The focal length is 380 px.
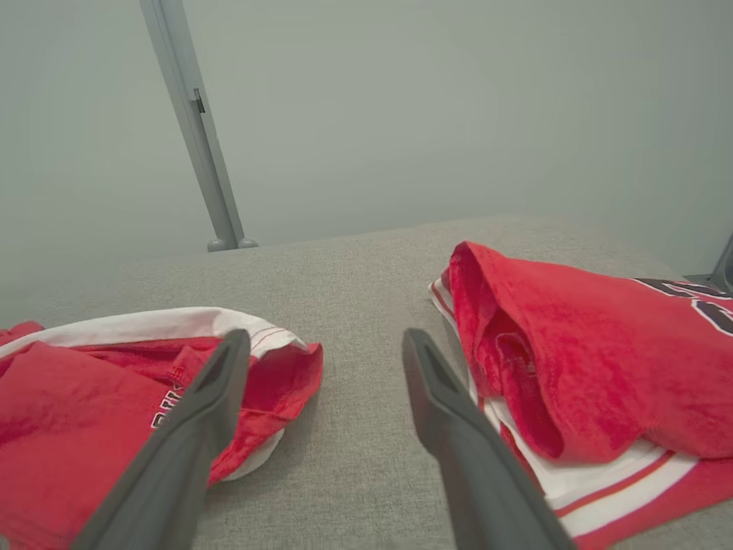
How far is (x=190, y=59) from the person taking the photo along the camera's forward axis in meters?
0.566

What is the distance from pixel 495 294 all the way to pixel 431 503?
11.8cm

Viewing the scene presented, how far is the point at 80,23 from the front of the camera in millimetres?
525

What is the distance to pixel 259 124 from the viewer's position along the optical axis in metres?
0.625

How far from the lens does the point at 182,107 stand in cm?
60.8

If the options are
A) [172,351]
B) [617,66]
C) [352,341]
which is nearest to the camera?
[172,351]

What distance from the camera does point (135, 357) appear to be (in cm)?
20.1

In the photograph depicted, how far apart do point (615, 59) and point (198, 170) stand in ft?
2.281

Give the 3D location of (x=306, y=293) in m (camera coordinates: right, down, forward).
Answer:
(-0.053, 0.016, 0.325)

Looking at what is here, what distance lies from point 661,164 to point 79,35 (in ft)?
3.224

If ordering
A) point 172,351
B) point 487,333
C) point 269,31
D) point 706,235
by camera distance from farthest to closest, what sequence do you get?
1. point 706,235
2. point 269,31
3. point 487,333
4. point 172,351

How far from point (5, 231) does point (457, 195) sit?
0.888m

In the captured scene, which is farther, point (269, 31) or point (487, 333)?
point (269, 31)

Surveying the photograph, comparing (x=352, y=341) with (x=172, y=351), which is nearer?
(x=172, y=351)

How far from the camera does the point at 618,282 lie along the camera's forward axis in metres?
0.272

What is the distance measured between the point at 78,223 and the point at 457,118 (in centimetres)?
72.6

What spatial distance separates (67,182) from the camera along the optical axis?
25.08 inches

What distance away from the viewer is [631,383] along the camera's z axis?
0.190 meters

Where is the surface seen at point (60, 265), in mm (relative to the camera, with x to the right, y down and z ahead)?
(-643, -24, 717)

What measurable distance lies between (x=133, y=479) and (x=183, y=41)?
671 mm

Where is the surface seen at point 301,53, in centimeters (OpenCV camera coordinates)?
(-9.9, -33.2, 58.1)

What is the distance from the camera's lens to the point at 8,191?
2.058 ft

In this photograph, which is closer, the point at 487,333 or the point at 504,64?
the point at 487,333
